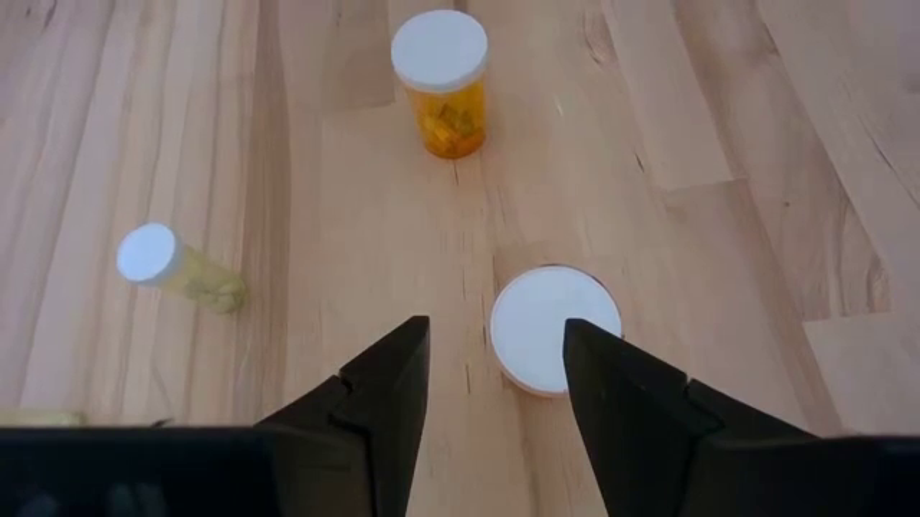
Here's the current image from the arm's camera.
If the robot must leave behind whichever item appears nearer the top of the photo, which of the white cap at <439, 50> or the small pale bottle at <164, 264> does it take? the small pale bottle
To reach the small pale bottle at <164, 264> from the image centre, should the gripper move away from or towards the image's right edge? away from
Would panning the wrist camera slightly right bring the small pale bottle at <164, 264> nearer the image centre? no
